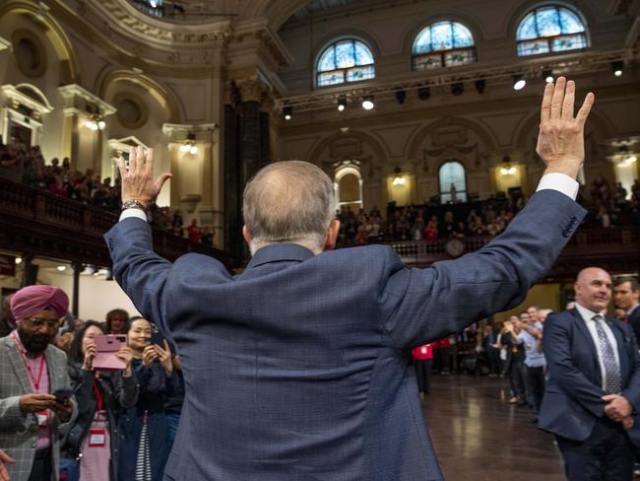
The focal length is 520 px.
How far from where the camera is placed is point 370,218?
1888 cm

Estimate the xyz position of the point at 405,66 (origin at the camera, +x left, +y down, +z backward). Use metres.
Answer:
(-3.71, -7.56, -22.78)

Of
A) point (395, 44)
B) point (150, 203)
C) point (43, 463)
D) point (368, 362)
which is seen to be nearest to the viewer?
point (368, 362)

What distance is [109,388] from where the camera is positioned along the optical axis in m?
3.69

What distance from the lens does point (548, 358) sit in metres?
3.48

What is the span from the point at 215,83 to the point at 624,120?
1538 centimetres

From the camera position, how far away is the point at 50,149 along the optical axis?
14.3m

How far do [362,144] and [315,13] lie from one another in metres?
6.73

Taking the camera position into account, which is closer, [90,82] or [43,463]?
[43,463]

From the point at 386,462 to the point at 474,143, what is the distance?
2188cm

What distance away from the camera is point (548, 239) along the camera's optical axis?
1184 millimetres

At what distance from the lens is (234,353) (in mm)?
1198

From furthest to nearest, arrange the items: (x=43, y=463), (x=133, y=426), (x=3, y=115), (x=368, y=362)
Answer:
(x=3, y=115)
(x=133, y=426)
(x=43, y=463)
(x=368, y=362)

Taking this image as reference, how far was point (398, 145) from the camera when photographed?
2241 cm

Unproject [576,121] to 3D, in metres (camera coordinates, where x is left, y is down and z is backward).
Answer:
(-0.64, -0.30, -1.31)

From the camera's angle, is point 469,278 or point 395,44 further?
point 395,44

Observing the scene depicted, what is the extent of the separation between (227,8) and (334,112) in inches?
250

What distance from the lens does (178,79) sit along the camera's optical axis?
1838 cm

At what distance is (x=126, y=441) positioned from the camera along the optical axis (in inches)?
152

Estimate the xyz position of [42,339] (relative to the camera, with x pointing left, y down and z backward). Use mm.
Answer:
(1517, 542, -2865)

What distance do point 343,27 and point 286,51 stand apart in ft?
15.2

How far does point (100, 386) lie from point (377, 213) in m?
16.2

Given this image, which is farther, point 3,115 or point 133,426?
point 3,115
